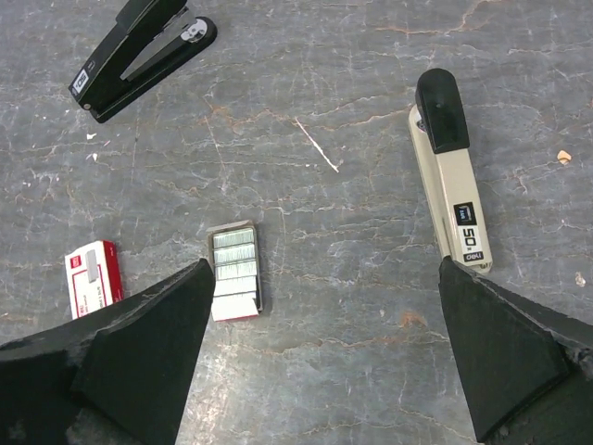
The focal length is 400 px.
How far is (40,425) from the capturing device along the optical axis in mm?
65

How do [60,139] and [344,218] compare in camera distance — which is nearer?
[344,218]

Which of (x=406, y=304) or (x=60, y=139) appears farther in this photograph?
(x=60, y=139)

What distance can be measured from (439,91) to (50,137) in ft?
1.252

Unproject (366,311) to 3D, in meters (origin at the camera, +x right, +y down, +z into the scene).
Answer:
(0.054, 0.067, 0.300)

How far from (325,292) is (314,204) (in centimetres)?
7.4

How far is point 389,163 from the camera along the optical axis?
0.331 metres

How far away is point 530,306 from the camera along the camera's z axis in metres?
0.095

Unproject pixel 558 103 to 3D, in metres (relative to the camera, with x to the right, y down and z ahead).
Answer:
(0.216, -0.098, 0.312)

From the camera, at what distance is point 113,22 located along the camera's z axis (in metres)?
0.457

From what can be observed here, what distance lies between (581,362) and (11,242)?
46.0cm

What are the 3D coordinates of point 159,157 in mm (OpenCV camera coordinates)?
(-127, -61, 388)

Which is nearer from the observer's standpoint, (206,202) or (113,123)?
(206,202)

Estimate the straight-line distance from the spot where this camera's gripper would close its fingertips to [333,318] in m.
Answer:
0.166

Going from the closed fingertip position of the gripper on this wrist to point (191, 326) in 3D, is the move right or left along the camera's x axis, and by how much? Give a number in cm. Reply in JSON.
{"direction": "left", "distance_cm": 4.3}

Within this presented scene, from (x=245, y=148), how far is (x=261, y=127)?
0.99 inches

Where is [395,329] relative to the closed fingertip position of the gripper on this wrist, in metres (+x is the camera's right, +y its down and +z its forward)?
(0.063, 0.062, 0.142)

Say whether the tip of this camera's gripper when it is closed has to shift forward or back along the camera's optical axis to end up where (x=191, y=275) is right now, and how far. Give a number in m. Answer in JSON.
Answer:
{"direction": "back", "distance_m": 0.020}

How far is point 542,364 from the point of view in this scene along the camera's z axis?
0.245ft

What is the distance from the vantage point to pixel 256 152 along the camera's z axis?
1.196 ft

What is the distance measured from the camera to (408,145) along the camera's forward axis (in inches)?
13.09

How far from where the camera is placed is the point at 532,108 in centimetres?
31.6

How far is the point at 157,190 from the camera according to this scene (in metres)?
0.377

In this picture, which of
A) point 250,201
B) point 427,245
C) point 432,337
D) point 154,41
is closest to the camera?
point 432,337

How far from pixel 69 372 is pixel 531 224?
0.309 m

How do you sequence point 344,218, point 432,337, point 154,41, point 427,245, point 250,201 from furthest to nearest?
point 154,41, point 250,201, point 344,218, point 427,245, point 432,337

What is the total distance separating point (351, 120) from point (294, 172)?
69 millimetres
